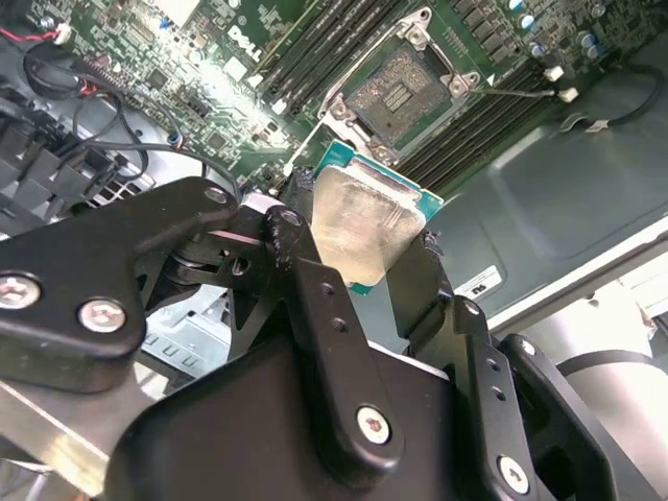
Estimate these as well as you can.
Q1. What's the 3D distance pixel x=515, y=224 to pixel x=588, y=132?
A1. 8.0 centimetres

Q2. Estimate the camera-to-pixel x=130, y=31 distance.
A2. 27.8 centimetres

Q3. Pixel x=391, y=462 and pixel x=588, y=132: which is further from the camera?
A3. pixel x=588, y=132

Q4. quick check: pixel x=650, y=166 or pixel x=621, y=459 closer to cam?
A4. pixel x=621, y=459

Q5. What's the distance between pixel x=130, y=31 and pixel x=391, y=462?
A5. 31.7 centimetres

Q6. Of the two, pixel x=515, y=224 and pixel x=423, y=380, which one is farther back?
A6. pixel x=515, y=224

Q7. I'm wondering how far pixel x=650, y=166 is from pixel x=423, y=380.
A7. 21.6 centimetres

